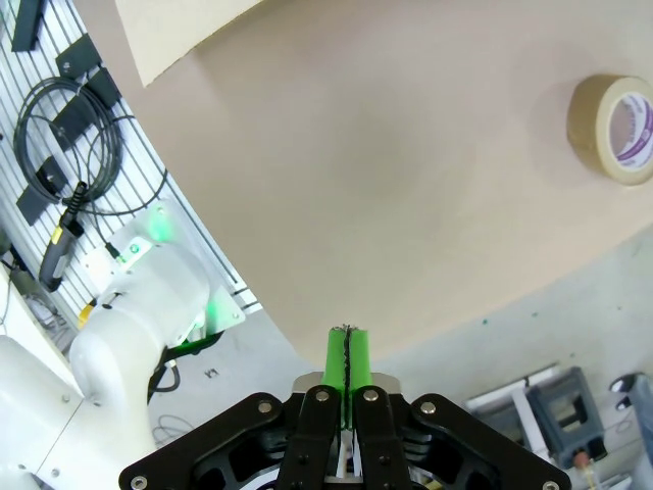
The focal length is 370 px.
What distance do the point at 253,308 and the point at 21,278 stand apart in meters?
0.544

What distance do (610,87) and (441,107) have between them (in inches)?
6.79

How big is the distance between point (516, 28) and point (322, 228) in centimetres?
28.4

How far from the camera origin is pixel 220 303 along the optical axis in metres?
0.590

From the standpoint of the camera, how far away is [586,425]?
4.165 ft

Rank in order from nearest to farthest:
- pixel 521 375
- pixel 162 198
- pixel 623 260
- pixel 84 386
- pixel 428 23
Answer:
pixel 428 23, pixel 84 386, pixel 162 198, pixel 623 260, pixel 521 375

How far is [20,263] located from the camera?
605mm

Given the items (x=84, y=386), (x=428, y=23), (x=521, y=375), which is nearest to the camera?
(x=428, y=23)

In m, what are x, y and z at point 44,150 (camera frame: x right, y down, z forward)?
(-0.498, -0.181, 0.493)

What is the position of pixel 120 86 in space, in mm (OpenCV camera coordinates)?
(-217, -176, 317)

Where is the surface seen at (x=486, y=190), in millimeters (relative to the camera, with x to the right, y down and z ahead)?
(160, -64, 346)

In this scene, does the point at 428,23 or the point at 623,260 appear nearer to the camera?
the point at 428,23

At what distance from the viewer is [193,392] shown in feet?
5.610

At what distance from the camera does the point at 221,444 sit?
8.5 centimetres

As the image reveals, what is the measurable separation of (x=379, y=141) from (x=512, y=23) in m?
0.182

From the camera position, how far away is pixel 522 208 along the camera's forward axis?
351 millimetres

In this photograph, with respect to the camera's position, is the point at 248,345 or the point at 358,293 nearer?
the point at 358,293

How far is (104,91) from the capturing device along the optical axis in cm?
44.6

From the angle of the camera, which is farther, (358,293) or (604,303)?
(604,303)

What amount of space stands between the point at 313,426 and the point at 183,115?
333 millimetres

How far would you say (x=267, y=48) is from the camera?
0.300 metres

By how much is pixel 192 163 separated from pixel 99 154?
27.5cm

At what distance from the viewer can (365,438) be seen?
0.275 feet
